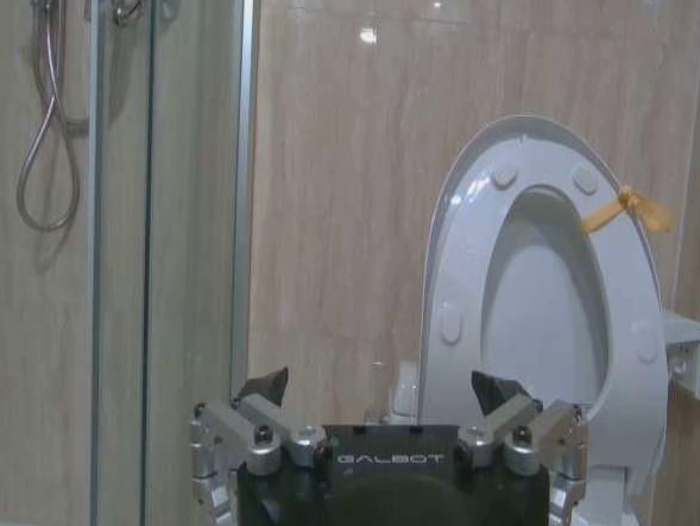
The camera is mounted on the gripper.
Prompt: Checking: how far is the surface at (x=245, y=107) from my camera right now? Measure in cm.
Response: 97.4cm.

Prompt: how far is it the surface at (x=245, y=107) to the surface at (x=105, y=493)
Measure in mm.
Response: 696mm.

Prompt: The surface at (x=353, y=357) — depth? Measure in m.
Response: 1.003m.

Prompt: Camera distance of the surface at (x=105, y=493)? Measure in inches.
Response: 20.1in.

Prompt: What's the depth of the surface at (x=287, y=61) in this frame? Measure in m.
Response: 0.982m.

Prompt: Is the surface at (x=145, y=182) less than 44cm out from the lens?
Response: No.

